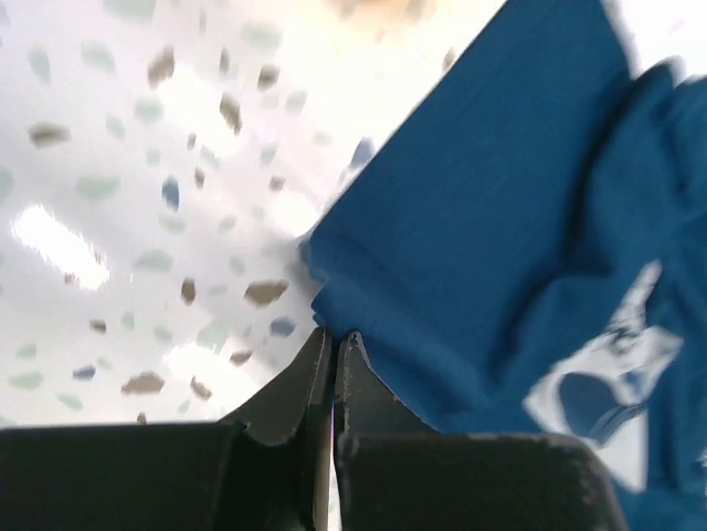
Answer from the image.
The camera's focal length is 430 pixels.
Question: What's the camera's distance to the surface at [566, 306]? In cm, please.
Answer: 33.3 cm from the camera.

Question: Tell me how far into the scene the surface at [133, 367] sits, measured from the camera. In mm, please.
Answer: Somewhere near 249 mm.

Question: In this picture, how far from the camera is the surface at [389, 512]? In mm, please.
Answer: About 30 mm.

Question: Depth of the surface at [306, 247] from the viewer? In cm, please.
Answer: Depth: 27.5 cm.

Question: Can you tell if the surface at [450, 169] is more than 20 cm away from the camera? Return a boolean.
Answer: True

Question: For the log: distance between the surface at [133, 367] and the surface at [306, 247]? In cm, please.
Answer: Just about 12.4 cm.

